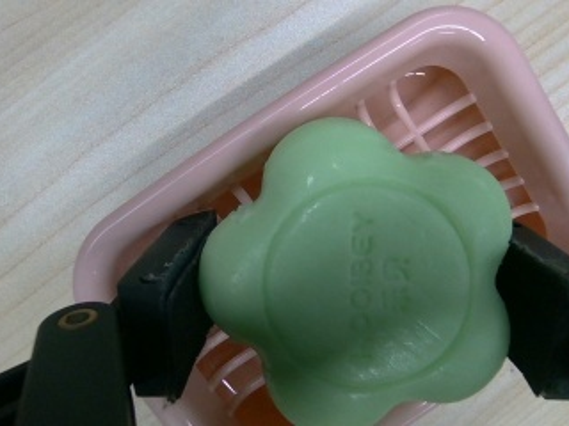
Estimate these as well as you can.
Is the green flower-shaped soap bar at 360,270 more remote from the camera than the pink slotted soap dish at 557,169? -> no
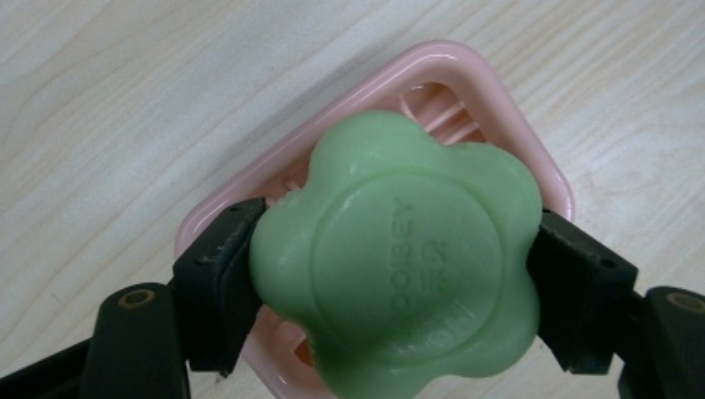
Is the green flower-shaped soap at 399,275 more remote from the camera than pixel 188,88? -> no
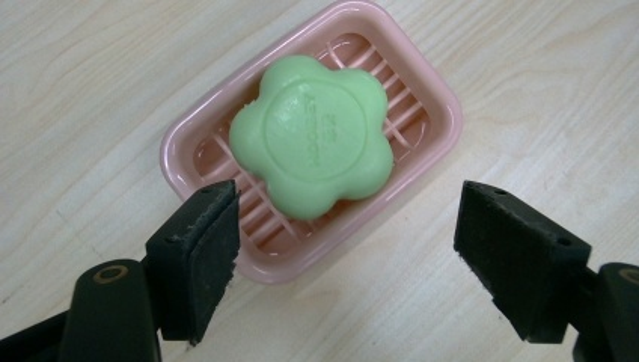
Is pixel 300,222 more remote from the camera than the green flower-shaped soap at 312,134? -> yes
